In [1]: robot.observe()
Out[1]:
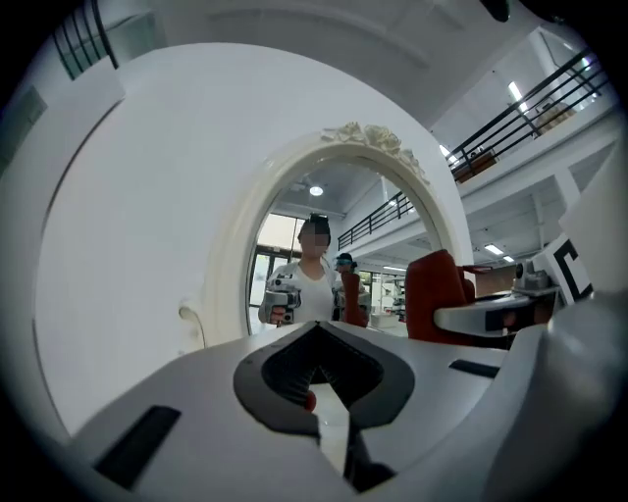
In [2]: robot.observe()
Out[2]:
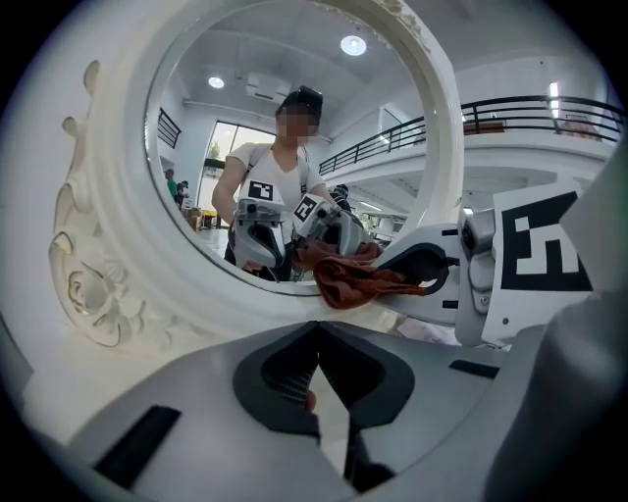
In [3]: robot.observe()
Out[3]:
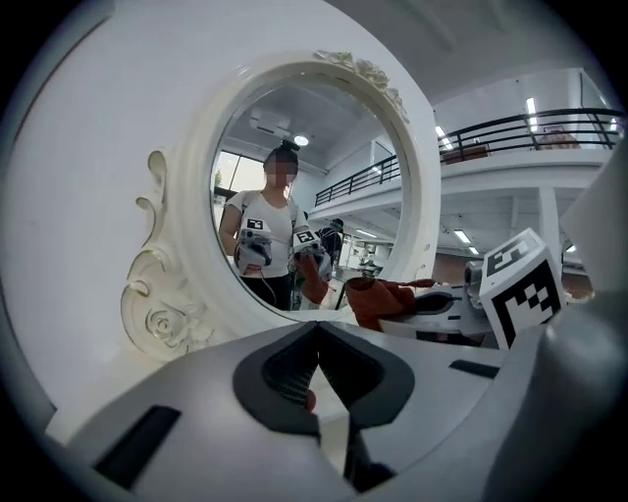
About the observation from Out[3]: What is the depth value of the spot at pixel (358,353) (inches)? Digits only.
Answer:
2.4
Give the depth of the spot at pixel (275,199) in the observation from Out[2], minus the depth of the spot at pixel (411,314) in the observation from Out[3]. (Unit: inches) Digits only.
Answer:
5.7
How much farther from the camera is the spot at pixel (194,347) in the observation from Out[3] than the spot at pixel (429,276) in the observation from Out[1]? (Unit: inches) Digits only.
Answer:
1.2
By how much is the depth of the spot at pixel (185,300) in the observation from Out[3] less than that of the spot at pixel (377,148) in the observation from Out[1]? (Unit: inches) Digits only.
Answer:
5.4
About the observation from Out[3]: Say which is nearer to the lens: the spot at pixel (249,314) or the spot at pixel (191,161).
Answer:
spot at pixel (191,161)
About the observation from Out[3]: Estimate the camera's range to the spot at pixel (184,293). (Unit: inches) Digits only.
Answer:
6.1
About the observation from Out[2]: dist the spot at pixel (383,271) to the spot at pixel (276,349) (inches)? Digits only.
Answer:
4.9
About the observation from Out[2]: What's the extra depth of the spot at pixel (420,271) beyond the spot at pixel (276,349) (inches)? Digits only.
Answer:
3.0
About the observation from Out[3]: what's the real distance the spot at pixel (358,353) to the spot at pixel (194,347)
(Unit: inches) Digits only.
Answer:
9.8
